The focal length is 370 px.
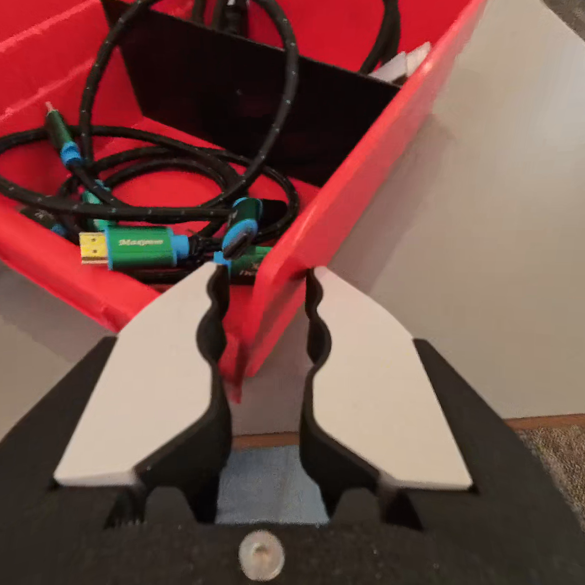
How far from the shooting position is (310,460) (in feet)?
0.24

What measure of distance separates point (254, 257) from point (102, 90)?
0.17 m

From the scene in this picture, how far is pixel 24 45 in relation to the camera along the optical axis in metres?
0.19

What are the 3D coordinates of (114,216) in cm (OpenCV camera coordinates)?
(-7.6, -3.1, 14.9)

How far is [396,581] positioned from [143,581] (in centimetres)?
3.2

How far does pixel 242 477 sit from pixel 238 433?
0.222 ft

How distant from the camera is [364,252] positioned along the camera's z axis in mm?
225

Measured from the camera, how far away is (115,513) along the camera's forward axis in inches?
2.17

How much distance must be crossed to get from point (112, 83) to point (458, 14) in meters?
0.23

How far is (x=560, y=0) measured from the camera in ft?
6.81

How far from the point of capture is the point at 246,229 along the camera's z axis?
15.2 centimetres

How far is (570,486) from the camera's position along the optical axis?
793 millimetres

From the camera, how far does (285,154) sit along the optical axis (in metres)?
0.23

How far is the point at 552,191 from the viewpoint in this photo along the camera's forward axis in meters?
0.26

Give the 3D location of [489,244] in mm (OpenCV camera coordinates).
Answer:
(116, -29, 233)

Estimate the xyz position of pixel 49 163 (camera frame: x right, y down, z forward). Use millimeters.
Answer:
(-150, -78, 216)
